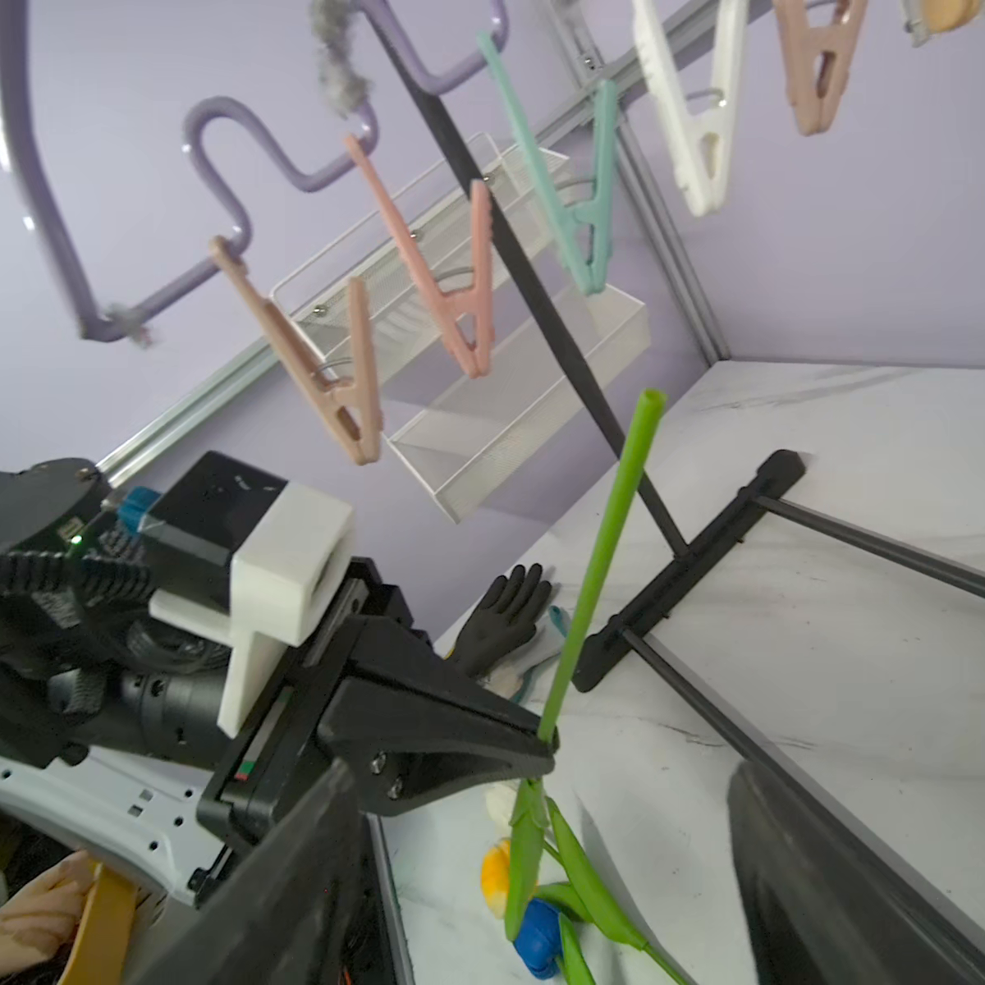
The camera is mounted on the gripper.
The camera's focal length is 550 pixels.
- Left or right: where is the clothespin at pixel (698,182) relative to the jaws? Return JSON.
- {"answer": "right"}
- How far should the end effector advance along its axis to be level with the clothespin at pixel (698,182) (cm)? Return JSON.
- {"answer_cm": 15.2}
